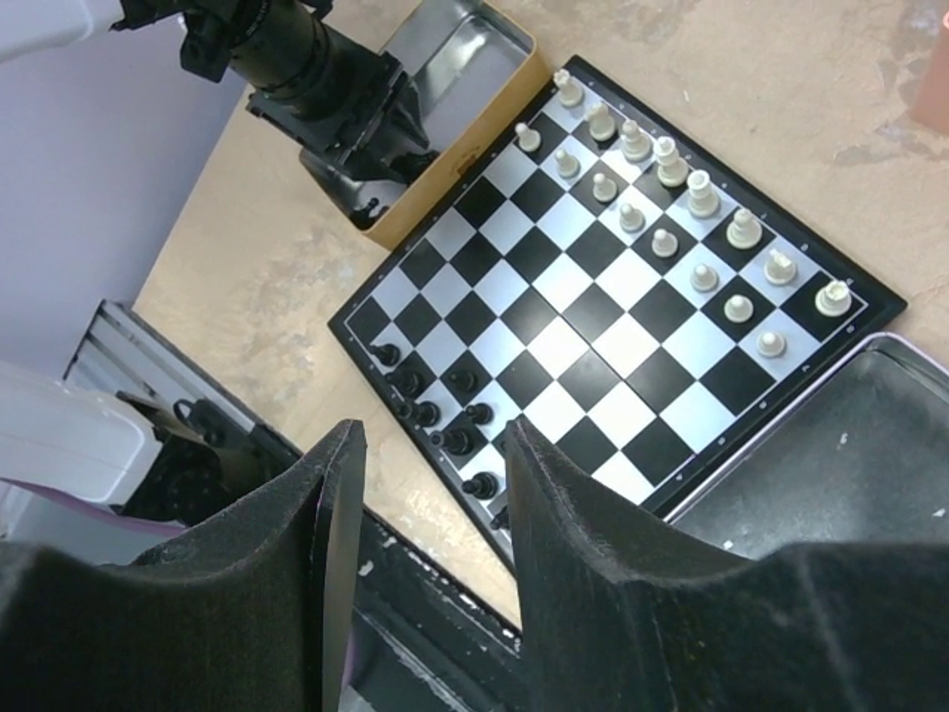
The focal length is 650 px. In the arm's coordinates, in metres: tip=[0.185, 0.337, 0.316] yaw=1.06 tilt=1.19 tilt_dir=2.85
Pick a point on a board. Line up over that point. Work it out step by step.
Board: pixel (522, 297)
Spot straight below the gripper: (658, 488)
Error right in the image ≈ -0.082 m
Error up in the image ≈ 0.135 m
Image right, in the arm's axes = (cos(yaw), sin(yaw)) = (cos(1.06), sin(1.06)) = (0.489, 0.872)
Image up, in the arm's axes = (-sin(yaw), cos(yaw)) = (-0.872, 0.489)
Move = error right × image right + error up × image up = -0.082 × (0.489, 0.872) + 0.135 × (-0.872, 0.489) = (-0.158, -0.005) m
Goal = tip + move = (0.185, 0.337) + (-0.158, -0.005) = (0.027, 0.332) m
Length of the move = √((-0.158)² + (-0.005)²) = 0.158 m
Lined up before moving (within 0.02 m)? 0.158 ≥ 0.02, so no
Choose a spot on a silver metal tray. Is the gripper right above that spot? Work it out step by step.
Silver metal tray: pixel (888, 460)
Spot straight below the gripper: (658, 488)
Error right in the image ≈ 0.123 m
Error up in the image ≈ 0.013 m
Image right, in the arm's axes = (cos(yaw), sin(yaw)) = (cos(1.06), sin(1.06)) = (0.489, 0.872)
Image up, in the arm's axes = (-sin(yaw), cos(yaw)) = (-0.872, 0.489)
Move = error right × image right + error up × image up = 0.123 × (0.489, 0.872) + 0.013 × (-0.872, 0.489) = (0.049, 0.114) m
Goal = tip + move = (0.185, 0.337) + (0.049, 0.114) = (0.234, 0.451) m
Length of the move = √(0.049² + 0.114²) = 0.124 m
Lined up (within 0.02 m)? 0.124 ≥ 0.02, so no
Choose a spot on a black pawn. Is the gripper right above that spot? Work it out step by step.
Black pawn: pixel (482, 485)
Spot straight below the gripper: (658, 488)
Error right in the image ≈ -0.113 m
Error up in the image ≈ 0.005 m
Image right, in the arm's axes = (cos(yaw), sin(yaw)) = (cos(1.06), sin(1.06)) = (0.489, 0.872)
Image up, in the arm's axes = (-sin(yaw), cos(yaw)) = (-0.872, 0.489)
Move = error right × image right + error up × image up = -0.113 × (0.489, 0.872) + 0.005 × (-0.872, 0.489) = (-0.060, -0.096) m
Goal = tip + move = (0.185, 0.337) + (-0.060, -0.096) = (0.125, 0.241) m
Length of the move = √((-0.060)² + (-0.096)²) = 0.113 m
Lined up (within 0.02 m)? 0.113 ≥ 0.02, so no
